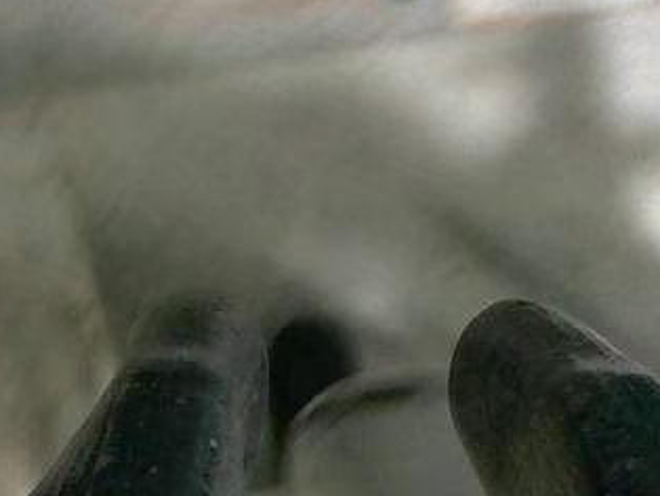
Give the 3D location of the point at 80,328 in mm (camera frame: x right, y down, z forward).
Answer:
(-182, 59, 622)

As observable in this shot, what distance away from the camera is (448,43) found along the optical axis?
0.648 m

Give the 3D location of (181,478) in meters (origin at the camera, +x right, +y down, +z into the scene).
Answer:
(-0.011, 0.017, 0.061)

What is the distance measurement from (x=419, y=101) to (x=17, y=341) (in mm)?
345

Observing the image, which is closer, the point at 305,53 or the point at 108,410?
the point at 108,410

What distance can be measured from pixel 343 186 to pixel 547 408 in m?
0.566

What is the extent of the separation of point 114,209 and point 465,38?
29.1 centimetres

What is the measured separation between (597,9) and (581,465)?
65.0cm

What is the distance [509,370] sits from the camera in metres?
0.089

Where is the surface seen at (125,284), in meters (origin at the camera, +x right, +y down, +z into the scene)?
(-0.150, 0.027, 0.625)

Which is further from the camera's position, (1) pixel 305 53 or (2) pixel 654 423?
(1) pixel 305 53

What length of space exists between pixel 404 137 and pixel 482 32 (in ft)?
0.327

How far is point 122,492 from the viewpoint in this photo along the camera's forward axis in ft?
0.195

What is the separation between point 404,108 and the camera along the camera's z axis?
0.645m

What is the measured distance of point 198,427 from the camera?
0.066m

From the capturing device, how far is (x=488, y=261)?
64.6 cm

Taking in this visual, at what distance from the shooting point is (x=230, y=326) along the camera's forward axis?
0.276 feet

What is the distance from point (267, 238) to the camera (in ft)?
2.073

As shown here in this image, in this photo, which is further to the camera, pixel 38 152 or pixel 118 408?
pixel 38 152

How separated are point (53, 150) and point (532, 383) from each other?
1.954 feet

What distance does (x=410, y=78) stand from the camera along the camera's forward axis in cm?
64.6
